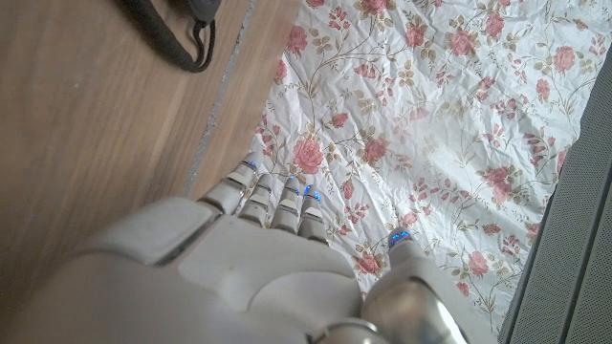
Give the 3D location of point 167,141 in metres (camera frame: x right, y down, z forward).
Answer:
(-0.127, -0.031, 0.191)

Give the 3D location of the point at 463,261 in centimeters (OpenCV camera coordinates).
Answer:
(41.6, 20.5, 58.0)

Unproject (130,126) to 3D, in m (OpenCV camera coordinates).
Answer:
(-0.122, -0.033, 0.145)

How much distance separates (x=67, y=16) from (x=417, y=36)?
0.632m

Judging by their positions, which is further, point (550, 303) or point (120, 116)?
point (550, 303)

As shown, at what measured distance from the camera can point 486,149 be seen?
22.35 inches

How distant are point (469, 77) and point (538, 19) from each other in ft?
0.771

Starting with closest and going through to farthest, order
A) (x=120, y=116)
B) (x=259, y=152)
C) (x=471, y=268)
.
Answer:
(x=120, y=116) → (x=259, y=152) → (x=471, y=268)

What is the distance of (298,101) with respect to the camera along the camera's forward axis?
1.750 ft

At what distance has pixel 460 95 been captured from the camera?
1.808 ft

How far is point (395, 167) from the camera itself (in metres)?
0.557

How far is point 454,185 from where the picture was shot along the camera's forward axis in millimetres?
568

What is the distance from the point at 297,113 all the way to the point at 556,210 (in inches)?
59.96

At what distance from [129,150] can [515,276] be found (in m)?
0.880

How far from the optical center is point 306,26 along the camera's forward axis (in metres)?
0.523

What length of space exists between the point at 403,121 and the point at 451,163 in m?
0.170

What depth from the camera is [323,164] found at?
0.541 meters

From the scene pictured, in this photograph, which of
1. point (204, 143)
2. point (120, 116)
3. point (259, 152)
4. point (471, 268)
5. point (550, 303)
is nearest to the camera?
point (120, 116)

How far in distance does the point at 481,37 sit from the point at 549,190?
42.9 cm

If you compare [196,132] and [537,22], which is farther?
[537,22]

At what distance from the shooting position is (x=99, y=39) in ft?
0.352

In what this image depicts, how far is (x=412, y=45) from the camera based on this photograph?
0.534 m

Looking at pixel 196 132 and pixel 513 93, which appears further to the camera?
pixel 513 93
